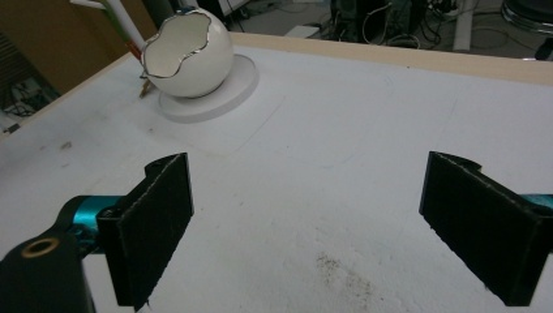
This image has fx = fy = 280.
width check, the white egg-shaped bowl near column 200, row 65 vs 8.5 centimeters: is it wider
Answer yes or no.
Yes.
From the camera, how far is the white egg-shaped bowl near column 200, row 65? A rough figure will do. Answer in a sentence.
In this image, the depth of the white egg-shaped bowl near column 200, row 65 is roughly 37 centimeters.
